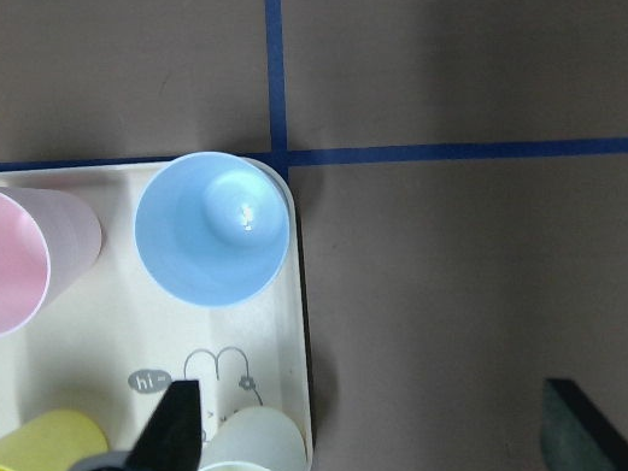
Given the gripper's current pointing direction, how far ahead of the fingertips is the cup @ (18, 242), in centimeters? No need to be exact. I'd say 17 centimeters.
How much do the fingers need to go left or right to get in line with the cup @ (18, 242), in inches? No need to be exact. Best guess: 8 inches left.
